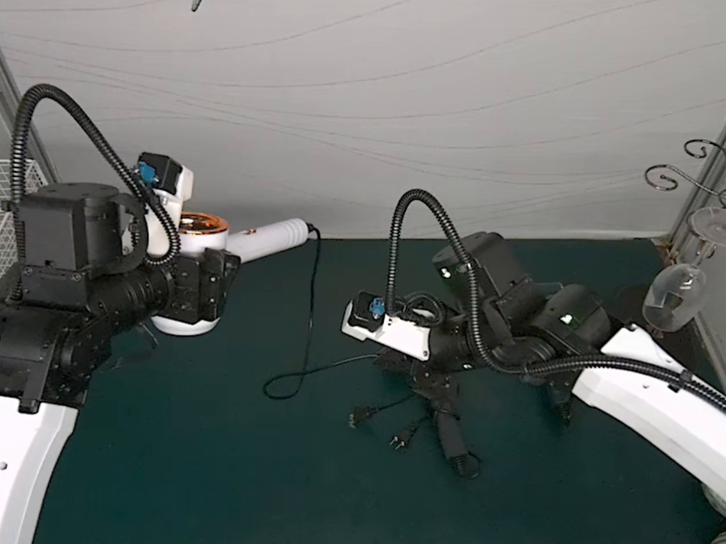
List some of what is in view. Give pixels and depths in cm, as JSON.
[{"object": "white dryer black cord", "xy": [264, 540], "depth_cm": 86.0}, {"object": "grey dryer black cord", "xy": [400, 443], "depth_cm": 95.5}]
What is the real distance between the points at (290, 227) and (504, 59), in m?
0.47
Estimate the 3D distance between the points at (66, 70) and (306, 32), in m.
0.38
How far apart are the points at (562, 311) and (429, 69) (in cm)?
61.4
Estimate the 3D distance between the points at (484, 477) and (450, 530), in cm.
9.0
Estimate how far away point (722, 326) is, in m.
1.16
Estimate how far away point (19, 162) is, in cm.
44.2
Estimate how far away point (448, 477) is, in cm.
93.1
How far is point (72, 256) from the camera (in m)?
0.45
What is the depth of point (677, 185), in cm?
85.4
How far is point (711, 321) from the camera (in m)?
1.18
